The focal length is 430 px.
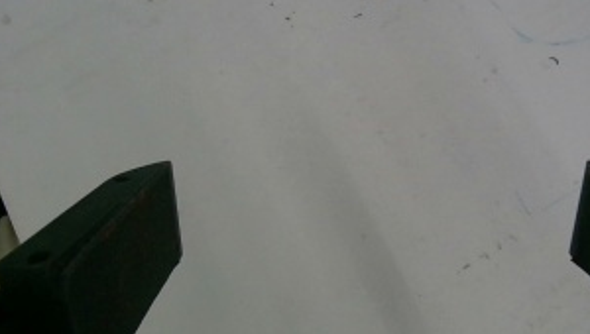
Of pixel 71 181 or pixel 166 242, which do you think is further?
pixel 71 181

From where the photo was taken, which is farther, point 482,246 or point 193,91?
point 193,91

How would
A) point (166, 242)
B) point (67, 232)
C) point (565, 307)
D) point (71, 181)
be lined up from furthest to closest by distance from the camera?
point (71, 181)
point (565, 307)
point (166, 242)
point (67, 232)

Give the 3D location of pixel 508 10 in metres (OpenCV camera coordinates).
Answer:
(0.127, -0.093, 0.240)

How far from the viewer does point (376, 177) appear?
9.07 inches

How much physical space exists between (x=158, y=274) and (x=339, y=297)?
148 mm

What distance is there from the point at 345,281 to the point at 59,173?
0.167m

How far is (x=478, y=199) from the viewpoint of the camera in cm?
22.4

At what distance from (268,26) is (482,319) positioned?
200 mm

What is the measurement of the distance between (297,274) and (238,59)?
0.410 feet

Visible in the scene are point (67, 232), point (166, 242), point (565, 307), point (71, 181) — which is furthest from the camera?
point (71, 181)

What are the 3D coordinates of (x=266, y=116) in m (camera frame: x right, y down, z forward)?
(-0.015, -0.028, 0.242)

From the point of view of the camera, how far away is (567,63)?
23.2cm

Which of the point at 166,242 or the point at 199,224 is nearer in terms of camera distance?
the point at 166,242

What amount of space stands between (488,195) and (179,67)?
0.617 ft

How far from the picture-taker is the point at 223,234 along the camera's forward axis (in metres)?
0.233

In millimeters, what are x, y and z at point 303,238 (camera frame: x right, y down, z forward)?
(5, 38, 229)

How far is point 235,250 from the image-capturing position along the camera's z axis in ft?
0.758

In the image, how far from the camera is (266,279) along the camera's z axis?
22.7cm

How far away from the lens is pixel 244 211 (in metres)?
0.234

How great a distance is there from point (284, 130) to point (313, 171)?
29mm

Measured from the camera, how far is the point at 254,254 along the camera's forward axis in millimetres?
230

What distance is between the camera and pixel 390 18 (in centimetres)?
24.5
